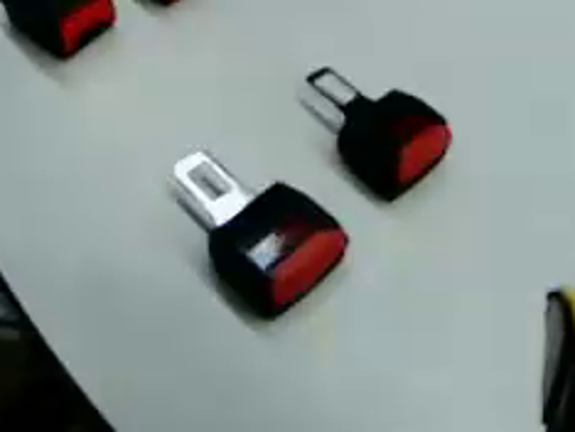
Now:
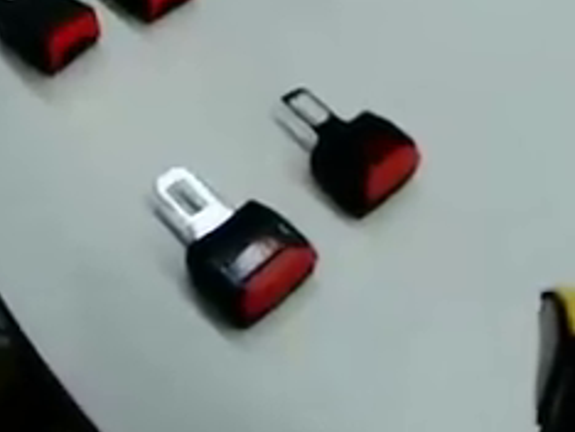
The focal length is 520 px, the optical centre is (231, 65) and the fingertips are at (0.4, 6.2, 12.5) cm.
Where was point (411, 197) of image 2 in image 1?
[443, 178]
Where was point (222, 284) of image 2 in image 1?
[248, 271]
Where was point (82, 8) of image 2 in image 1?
out of view
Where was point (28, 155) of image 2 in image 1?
[41, 140]
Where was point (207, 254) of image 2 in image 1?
[232, 239]
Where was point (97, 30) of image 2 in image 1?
[112, 14]
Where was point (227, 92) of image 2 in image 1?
[247, 73]
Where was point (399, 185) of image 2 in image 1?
[431, 165]
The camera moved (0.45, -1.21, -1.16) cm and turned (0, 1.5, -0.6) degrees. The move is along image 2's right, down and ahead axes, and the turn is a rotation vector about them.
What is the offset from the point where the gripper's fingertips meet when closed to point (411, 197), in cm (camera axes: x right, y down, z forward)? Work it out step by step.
Same point in image 1: (443, 178)
Lens distortion: large, but it mostly cancels out here
Without the rotation = (443, 178) rotated by (0, -1.5, 0.6) degrees = (426, 179)
Disparity in y = 179 - 197 = -18 px
Pixels from centre = 179 - 65 = 114 px
Depth = (focal length · move down - pixels from centre · move ahead) / disparity = (520 · (-1.21) - 114 · (-1.16)) / (-18) = (-629.2 - (-132.24)) / (-18) = -496.96 / (-18) = 27.6 cm
Right of the camera ≈ 10.2 cm
Down from the camera ≈ 7.5 cm
Offset = (right, down, depth) - fingertips = (10.2, 7.5, 27.6) - (0.4, 6.2, 12.5) = (9.8, 1.3, 15.1) cm
Between the fingers? no
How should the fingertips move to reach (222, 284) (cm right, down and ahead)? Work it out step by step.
Same point in image 1: (248, 271)
Lens distortion: too large to triangulate
Depth ≈ 21.8 cm
Right of the camera ≈ -0.4 cm
Down from the camera ≈ 9.8 cm
Offset = (right, down, depth) - fingertips = (-0.4, 9.8, 21.8) - (0.4, 6.2, 12.5) = (-0.8, 3.6, 9.3) cm
Between the fingers? no
